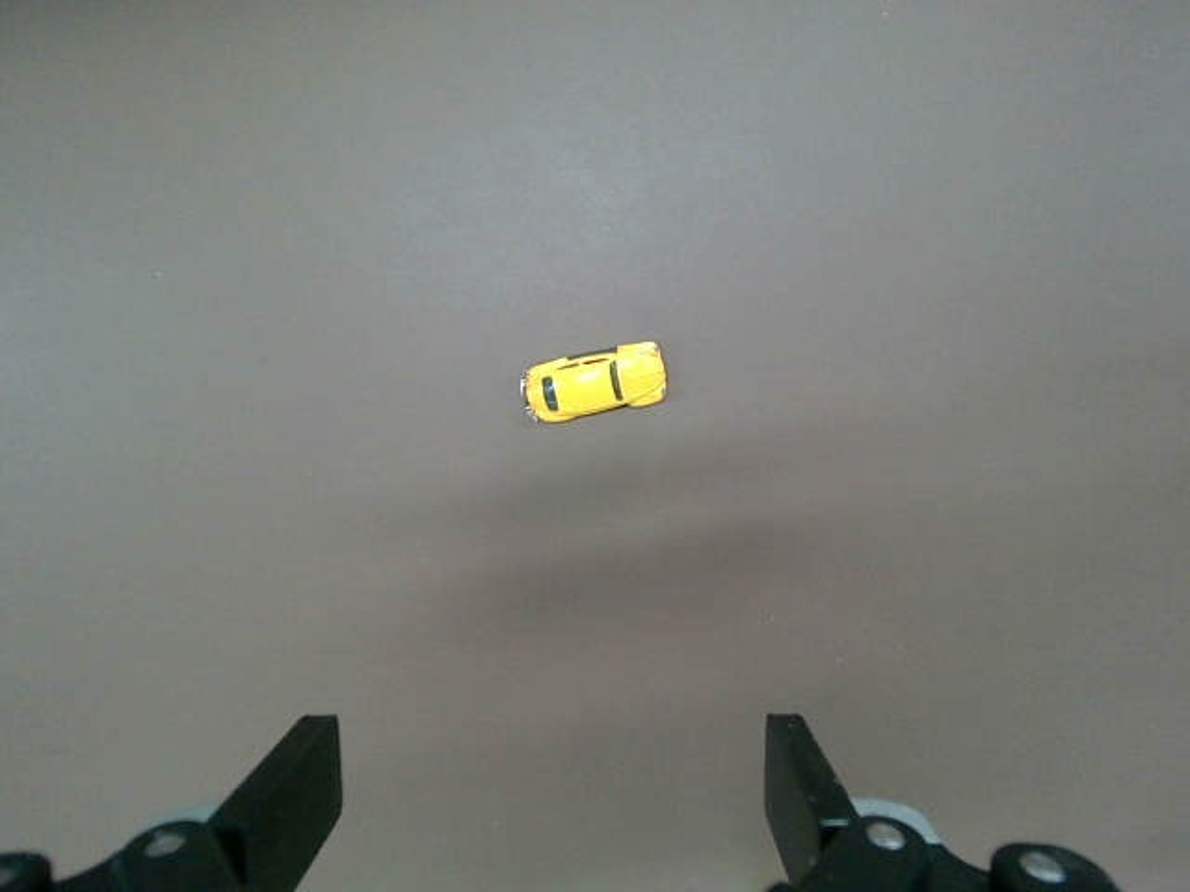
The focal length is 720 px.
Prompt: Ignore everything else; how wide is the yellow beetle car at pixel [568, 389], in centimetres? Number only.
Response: 4.5

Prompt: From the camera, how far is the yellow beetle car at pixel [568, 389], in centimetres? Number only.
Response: 53.5

